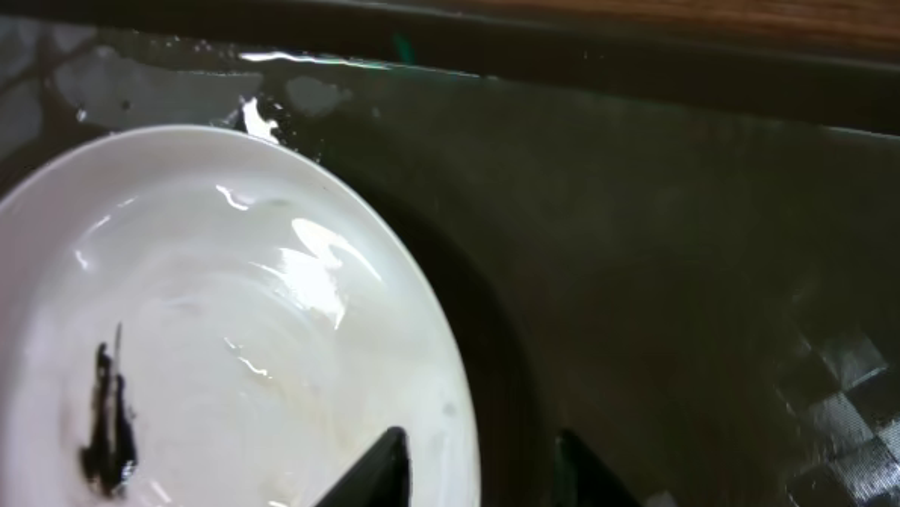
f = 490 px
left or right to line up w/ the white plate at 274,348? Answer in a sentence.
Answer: To grasp the white plate at 274,348, the jaws have to slide left.
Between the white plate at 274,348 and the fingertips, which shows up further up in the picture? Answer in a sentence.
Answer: In the picture, the white plate at 274,348 appears further up.
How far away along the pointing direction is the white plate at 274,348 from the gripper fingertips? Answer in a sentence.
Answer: Only counting the approach direction, the white plate at 274,348 is forward of the fingertip plane by 5.6 centimetres.
